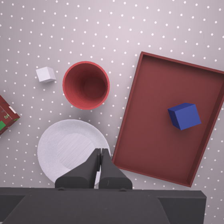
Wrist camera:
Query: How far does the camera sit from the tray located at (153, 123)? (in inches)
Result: 11.4 inches.
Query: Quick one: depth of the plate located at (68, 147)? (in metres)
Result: 0.308 metres.
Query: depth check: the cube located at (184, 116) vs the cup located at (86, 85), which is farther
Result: The cup.
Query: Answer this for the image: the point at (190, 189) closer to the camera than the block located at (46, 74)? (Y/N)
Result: N.
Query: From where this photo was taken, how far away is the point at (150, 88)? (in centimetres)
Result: 27.9 centimetres.
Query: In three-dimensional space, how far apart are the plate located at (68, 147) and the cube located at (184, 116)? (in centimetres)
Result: 25.2 centimetres.
